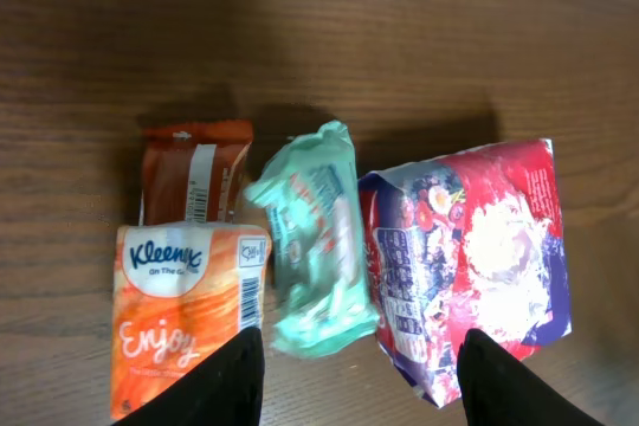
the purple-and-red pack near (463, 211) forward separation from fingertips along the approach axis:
0.11 m
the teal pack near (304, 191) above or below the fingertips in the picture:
above
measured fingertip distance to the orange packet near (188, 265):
0.09 m
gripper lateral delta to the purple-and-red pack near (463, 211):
0.06 m right
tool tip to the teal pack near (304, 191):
0.10 m
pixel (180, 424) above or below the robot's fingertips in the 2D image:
below
